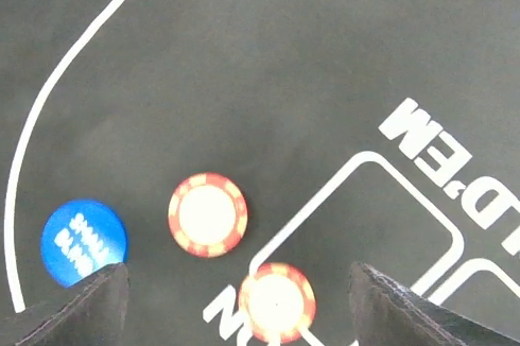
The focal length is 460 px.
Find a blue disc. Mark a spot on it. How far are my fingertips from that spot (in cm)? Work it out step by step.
Where the fingertips would meet: at (234, 299), depth ≈ 14.8 cm
Blue disc: at (83, 237), depth ≈ 25.2 cm
Forward = object depth − fingertip depth = 25.2 − 14.8 = 10.4 cm
Right of the fingertips ≈ -8.4 cm
Down from the fingertips ≈ -1.5 cm
Straight-line distance = √(forward² + right² + down²) = √(10.4² + (-8.4)² + (-1.5)²) = 13.5 cm
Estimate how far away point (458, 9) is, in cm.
22.9
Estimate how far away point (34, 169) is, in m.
0.258
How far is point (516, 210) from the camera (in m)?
0.229
